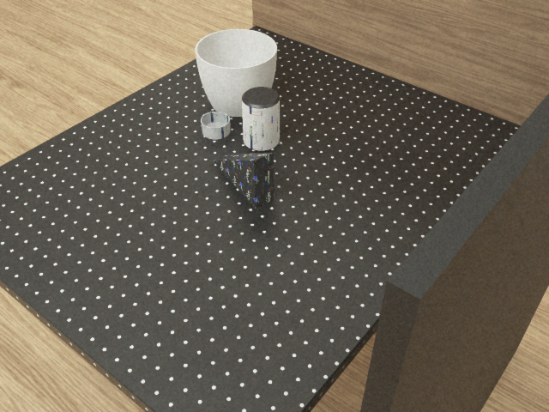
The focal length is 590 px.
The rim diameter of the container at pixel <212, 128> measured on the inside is 58 mm.
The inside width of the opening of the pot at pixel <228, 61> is 164 mm.
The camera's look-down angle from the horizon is 43 deg.
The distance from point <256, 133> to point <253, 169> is 169 mm.
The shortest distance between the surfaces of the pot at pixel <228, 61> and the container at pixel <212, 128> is 19 mm.
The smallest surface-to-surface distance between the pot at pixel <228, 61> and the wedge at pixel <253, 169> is 124 mm.
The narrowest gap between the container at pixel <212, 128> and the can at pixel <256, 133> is 36 mm.
